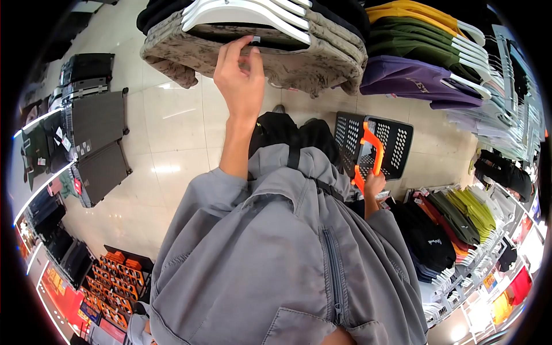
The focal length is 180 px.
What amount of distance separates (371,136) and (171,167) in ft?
5.015

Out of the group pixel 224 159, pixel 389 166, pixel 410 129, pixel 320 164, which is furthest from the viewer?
pixel 389 166

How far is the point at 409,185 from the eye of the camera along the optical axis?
1.759m

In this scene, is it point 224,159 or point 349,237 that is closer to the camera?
point 349,237

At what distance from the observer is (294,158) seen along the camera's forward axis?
1.210 feet

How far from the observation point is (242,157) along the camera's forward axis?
0.284 metres

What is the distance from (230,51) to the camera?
0.591 ft

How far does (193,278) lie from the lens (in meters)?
0.167

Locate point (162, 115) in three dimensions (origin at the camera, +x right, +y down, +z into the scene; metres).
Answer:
(-0.964, -0.524, 1.114)

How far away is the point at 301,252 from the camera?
221 mm

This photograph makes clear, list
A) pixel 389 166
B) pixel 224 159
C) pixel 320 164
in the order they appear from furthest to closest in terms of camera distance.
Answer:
pixel 389 166 > pixel 320 164 > pixel 224 159

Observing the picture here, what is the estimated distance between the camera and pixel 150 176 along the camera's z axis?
4.519ft

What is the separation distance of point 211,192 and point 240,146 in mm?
106

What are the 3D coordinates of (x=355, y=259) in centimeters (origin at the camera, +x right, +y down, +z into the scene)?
(9.9, 10.6, 20.9)

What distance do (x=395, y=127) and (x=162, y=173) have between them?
1943mm

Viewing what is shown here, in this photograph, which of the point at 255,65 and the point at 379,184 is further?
the point at 379,184

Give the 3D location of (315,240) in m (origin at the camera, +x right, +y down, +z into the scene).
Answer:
(0.047, 0.085, 0.239)

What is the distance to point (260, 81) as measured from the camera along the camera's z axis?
0.214 meters

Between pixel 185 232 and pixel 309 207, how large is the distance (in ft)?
0.678

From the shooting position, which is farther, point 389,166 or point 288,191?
point 389,166

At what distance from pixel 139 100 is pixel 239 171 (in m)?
1.517

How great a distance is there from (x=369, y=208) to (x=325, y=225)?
0.292m

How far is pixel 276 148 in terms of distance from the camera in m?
0.368
